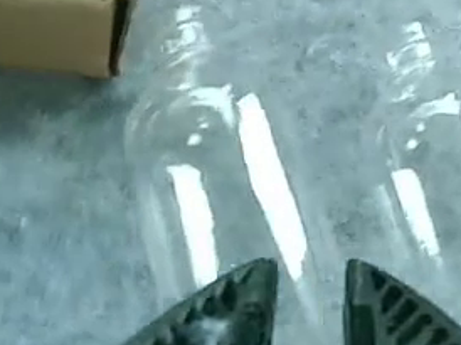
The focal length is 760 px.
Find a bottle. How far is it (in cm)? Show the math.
Position in the image: (226, 196)
Edge pixels: (153, 274), (318, 216)
Span in the image = √((318 - 153)² + (274 - 216)²) = 175 px
Physical span ≈ 4.5 cm
Distance = focal length · physical span / span in the image = 760 · 4.5 / 175 = 19.5 cm
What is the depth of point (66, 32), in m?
0.178
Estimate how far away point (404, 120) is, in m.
0.224
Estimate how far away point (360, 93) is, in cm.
22.4
